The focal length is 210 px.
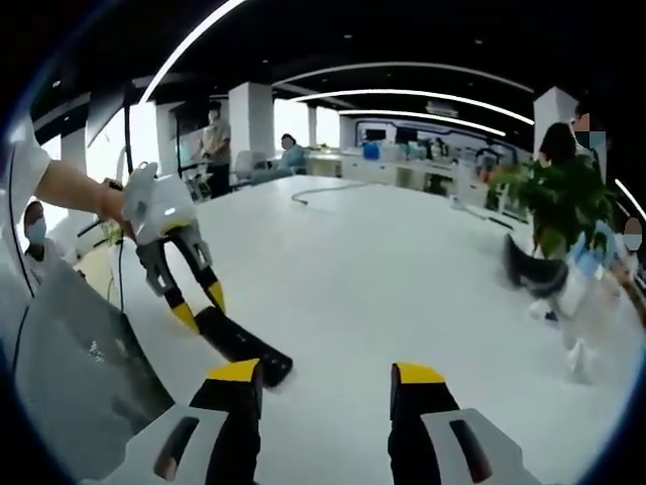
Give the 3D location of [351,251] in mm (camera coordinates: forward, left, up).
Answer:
(424, -56, 17)

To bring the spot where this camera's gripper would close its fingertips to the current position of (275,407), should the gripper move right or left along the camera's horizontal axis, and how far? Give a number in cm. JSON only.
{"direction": "left", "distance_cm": 5.7}

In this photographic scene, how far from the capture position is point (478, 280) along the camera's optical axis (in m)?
0.329

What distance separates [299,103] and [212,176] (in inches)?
136.54

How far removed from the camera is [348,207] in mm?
672

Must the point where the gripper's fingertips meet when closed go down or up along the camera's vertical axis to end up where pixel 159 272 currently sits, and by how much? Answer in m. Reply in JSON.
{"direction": "up", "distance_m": 0.041}

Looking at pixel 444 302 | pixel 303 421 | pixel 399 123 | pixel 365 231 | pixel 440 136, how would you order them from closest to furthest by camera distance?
pixel 303 421 → pixel 444 302 → pixel 365 231 → pixel 440 136 → pixel 399 123

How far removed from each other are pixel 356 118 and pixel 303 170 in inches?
140.83

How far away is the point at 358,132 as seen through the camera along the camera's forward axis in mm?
4780

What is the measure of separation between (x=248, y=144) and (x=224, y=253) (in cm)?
363.5

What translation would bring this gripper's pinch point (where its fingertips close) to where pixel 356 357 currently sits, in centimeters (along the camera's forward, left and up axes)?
(9.0, -2.6, -5.2)

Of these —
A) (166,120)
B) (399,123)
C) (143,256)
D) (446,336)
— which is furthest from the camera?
(399,123)

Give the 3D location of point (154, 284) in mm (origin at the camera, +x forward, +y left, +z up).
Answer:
(191, 195, -29)

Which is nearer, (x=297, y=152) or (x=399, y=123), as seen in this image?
(x=297, y=152)

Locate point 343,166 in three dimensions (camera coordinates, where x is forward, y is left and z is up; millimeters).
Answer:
(2680, -272, 1258)

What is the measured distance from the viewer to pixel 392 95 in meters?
3.709

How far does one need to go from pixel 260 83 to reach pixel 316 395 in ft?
14.646

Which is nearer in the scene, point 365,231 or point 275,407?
point 275,407

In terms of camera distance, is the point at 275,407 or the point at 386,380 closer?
the point at 275,407

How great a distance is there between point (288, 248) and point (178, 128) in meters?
1.805

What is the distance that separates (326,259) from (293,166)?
2.398 metres

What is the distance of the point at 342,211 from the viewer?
634 millimetres

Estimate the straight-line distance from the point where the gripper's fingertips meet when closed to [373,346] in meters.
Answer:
0.122

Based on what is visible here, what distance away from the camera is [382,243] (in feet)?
1.492

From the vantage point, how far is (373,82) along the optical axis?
3087mm

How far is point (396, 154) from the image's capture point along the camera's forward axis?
2.858m

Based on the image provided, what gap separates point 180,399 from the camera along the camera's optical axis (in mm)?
150
